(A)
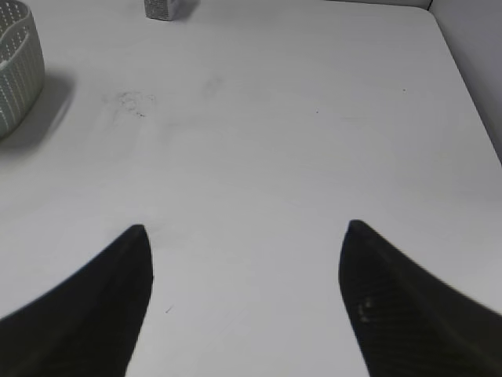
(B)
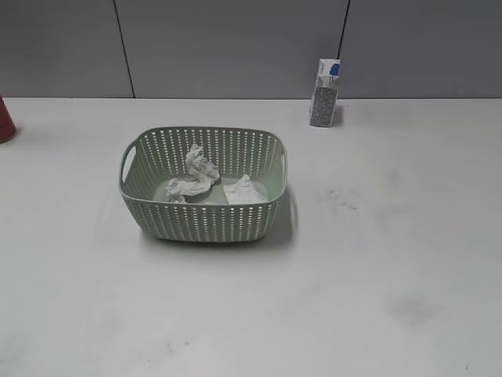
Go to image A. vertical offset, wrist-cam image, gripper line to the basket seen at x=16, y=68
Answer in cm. up 1.1 cm
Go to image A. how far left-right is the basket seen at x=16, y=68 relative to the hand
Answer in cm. left 22.1 cm
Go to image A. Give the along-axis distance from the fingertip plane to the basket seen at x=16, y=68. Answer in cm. about 29.5 cm
